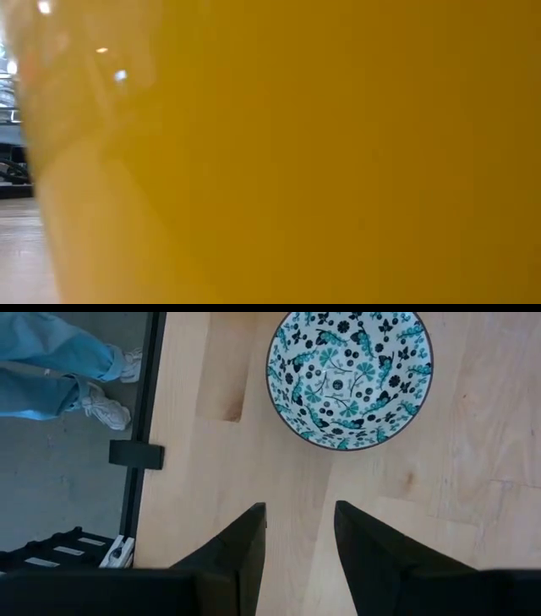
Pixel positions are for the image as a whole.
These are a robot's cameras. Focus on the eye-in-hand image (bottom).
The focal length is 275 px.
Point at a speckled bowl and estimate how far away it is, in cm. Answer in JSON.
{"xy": [351, 376], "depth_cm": 24.3}
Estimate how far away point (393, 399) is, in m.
0.219
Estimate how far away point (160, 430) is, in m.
0.280
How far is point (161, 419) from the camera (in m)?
0.279
